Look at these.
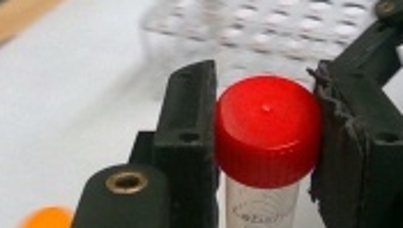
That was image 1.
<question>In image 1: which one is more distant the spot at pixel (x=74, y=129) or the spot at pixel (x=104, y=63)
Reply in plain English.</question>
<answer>The spot at pixel (x=104, y=63) is further away.</answer>
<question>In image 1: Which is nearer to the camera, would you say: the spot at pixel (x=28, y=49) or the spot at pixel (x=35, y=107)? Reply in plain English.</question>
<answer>It looks like the spot at pixel (x=35, y=107) is nearer.</answer>
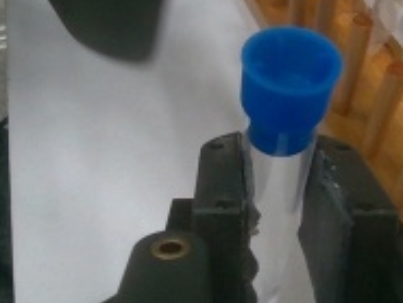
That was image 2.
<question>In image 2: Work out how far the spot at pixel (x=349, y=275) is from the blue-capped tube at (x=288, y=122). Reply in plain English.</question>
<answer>About 1.1 in apart.</answer>
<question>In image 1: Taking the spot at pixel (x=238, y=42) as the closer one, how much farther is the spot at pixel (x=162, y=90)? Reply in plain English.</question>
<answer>Close to 2.9 in.</answer>
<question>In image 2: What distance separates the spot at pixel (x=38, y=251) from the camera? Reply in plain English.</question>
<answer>Roughly 9.0 in.</answer>
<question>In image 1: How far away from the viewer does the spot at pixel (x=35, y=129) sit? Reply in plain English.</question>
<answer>Around 15.4 in.</answer>
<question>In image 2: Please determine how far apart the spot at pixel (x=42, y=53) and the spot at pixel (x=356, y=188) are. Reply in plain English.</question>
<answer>They're about 10.7 in apart.</answer>
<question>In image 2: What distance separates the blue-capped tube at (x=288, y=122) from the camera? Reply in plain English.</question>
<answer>About 2.6 in from the camera.</answer>
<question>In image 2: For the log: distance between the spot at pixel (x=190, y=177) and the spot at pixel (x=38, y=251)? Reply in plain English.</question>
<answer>~3.2 in</answer>
